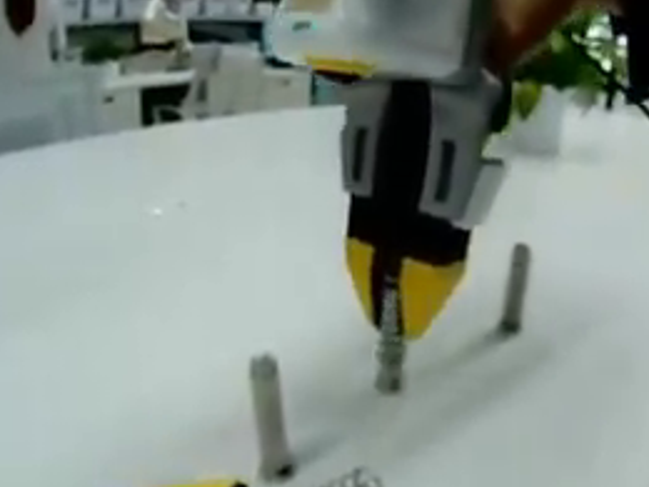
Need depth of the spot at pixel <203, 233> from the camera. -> 51.0 cm.
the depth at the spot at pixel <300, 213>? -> 56.7 cm.
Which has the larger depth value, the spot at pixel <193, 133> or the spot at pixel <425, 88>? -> The spot at pixel <193, 133>.
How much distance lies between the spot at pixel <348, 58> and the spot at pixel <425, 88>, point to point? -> 6.7 cm.
